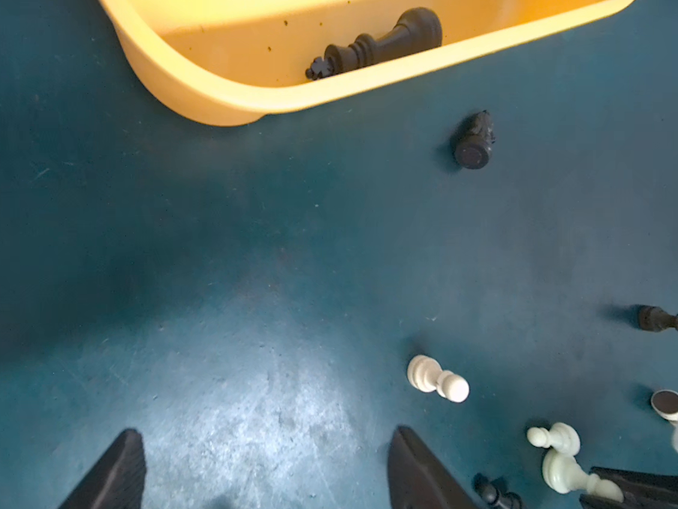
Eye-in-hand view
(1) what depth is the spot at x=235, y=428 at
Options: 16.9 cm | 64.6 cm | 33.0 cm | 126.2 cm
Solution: 16.9 cm
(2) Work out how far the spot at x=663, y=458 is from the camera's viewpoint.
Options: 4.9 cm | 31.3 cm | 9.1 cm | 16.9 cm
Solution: 31.3 cm
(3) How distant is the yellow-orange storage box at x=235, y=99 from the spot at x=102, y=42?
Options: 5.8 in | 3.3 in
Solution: 3.3 in
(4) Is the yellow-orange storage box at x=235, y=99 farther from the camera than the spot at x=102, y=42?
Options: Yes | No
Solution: No
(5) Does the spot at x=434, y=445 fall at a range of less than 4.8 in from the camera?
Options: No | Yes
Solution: No
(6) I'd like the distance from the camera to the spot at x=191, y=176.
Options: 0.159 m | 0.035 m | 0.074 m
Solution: 0.159 m
